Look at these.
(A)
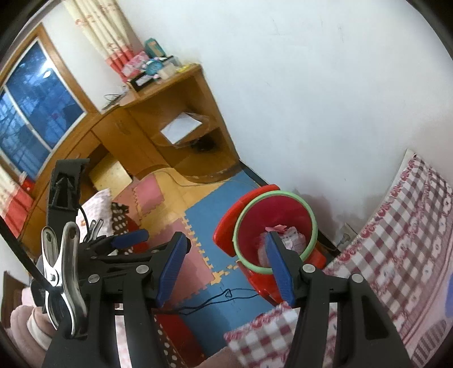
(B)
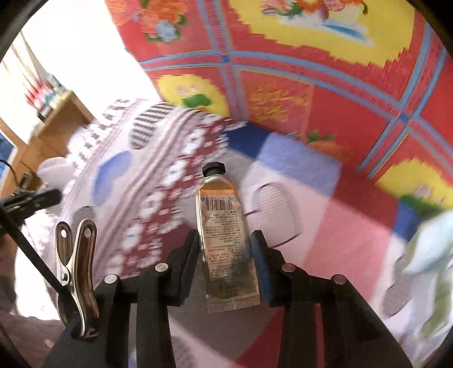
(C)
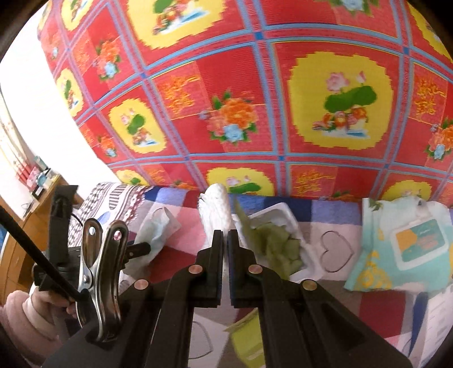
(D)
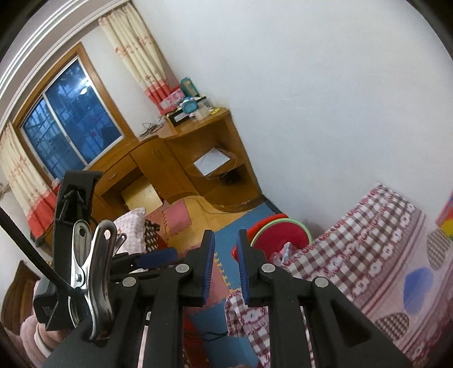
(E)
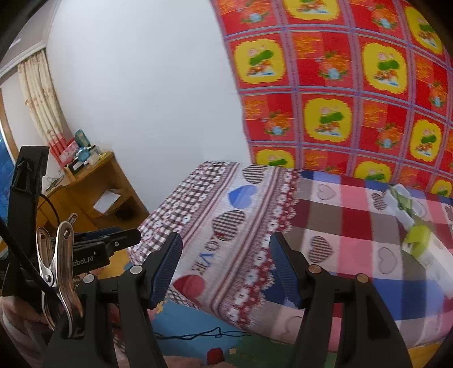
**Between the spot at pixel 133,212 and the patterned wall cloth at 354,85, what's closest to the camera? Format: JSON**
{"answer": "patterned wall cloth at 354,85"}

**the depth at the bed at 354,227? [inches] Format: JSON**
{"answer_in": 10.9}

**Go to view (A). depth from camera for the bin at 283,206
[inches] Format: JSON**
{"answer_in": 22.0}

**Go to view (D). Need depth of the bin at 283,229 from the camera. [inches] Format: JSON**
{"answer_in": 26.5}

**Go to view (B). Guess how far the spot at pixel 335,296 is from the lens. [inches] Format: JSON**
{"answer_in": 2.2}

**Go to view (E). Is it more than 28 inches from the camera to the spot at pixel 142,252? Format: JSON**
{"answer": false}

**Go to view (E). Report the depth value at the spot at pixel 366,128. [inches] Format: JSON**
{"answer_in": 11.2}

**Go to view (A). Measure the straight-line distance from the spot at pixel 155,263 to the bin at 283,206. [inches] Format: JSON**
{"answer_in": 20.7}

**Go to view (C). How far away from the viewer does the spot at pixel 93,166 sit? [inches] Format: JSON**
{"answer_in": 17.4}

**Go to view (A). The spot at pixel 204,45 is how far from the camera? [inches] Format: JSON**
{"answer_in": 19.3}

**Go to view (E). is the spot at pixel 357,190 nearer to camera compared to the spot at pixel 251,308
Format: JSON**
{"answer": false}

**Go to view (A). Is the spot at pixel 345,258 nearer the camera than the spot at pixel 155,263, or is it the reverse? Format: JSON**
{"answer": "spot at pixel 155,263"}

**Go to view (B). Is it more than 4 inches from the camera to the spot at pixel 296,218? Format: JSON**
{"answer": true}

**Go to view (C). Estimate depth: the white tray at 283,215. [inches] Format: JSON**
{"answer_in": 8.3}

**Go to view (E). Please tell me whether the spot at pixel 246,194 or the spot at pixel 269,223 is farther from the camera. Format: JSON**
{"answer": "spot at pixel 246,194"}

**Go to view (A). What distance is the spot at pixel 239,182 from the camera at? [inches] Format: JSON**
{"answer_in": 48.0}

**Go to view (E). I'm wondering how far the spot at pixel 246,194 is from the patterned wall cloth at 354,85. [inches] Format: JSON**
{"answer_in": 14.5}

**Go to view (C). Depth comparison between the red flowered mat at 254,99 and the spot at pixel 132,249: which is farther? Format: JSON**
{"answer": "spot at pixel 132,249"}

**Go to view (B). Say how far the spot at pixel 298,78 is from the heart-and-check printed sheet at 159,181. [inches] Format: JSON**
{"answer_in": 6.7}

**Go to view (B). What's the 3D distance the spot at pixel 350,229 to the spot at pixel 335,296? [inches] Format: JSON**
{"answer_in": 3.7}

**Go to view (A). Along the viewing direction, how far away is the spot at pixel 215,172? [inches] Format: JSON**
{"answer_in": 47.5}

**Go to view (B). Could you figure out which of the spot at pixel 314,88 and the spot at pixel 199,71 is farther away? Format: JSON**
{"answer": "spot at pixel 199,71"}

